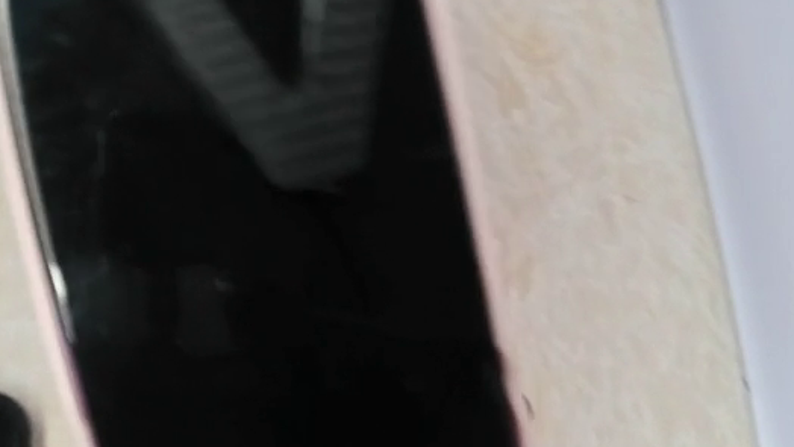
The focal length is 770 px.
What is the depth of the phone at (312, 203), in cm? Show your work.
Real size: about 7.4 cm
Endpoints: (27, 255), (473, 175)
Size in the image = sqrt((473 - 27)^2 + (255 - 175)^2) = 453 px
Depth = focal length * real size / size in the image = 770 * 7.4 / 453 = 12.6 cm
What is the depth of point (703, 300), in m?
0.486
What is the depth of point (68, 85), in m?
0.115
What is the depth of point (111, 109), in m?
0.117
